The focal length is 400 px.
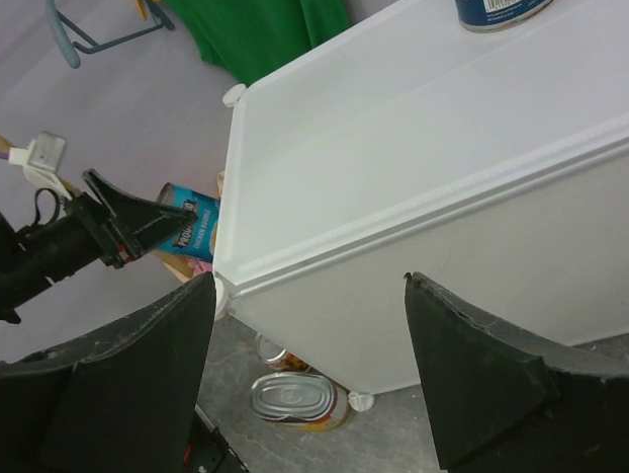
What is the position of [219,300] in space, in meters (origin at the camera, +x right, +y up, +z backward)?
(-0.073, -0.049, -0.305)

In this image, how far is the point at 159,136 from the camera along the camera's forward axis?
0.783m

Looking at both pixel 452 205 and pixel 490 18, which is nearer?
pixel 452 205

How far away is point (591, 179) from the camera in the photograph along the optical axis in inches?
9.24

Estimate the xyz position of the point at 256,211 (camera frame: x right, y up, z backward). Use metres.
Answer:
(-0.051, 0.022, -0.348)

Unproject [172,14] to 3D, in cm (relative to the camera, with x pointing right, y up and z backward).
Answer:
(-26.2, 40.9, -72.4)

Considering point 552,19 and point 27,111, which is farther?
point 27,111

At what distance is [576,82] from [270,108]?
0.950ft

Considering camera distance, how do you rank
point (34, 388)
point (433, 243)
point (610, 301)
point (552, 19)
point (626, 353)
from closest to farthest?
point (34, 388) → point (433, 243) → point (552, 19) → point (610, 301) → point (626, 353)

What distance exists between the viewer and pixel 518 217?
25.8cm

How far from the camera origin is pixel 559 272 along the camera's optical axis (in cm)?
31.4

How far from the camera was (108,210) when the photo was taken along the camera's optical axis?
0.394 metres

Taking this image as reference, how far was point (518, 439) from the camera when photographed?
6.9cm

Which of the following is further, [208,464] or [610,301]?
[208,464]

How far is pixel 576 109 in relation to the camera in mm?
243

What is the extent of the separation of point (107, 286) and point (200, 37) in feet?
1.714

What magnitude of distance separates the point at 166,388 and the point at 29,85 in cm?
72.9

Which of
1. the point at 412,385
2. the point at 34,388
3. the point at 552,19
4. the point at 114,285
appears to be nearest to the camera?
the point at 34,388

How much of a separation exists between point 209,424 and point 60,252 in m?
0.386

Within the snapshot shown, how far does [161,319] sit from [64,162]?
0.732 metres

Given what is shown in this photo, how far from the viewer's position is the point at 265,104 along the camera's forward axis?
452mm

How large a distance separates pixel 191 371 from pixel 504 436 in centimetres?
8.7

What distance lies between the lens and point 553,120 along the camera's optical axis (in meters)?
0.248
